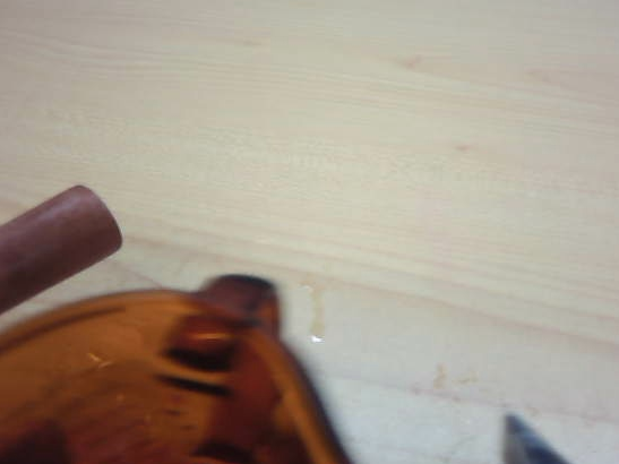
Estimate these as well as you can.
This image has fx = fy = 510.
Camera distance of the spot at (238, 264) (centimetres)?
17.0 centimetres
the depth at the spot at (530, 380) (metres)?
0.139 metres
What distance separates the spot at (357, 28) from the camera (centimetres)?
31.6 centimetres
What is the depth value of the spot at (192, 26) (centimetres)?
31.2 centimetres
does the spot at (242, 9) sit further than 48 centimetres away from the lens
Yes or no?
no
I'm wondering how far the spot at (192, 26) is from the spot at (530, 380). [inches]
10.7 inches
